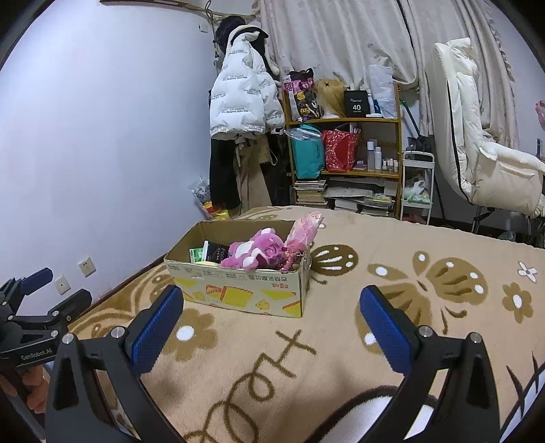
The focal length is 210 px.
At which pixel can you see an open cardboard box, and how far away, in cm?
(237, 293), 33.4 cm

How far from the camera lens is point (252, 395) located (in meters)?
0.214

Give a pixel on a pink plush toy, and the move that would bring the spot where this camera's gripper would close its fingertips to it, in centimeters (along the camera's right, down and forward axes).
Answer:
(253, 254), offset (-2.7, 0.4, 16.9)

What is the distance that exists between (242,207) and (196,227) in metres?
0.963

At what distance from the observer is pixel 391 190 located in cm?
114.8

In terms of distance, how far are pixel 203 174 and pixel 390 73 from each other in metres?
1.423

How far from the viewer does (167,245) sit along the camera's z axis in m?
1.298

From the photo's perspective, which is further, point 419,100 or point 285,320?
point 419,100

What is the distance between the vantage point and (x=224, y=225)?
44.8 centimetres

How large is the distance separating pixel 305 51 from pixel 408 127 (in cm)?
86.6

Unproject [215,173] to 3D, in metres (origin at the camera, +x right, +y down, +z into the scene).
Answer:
(-0.355, -0.326, 1.258)

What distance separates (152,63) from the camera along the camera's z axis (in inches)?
35.22

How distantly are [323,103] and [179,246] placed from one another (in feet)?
3.929

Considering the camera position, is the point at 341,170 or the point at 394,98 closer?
the point at 394,98

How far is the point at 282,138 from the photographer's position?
139.5cm

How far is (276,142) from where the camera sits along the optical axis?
4.596 feet

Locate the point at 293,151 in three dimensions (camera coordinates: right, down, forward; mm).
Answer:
(134, -461, 1247)

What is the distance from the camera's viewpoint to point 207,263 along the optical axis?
35.6 centimetres
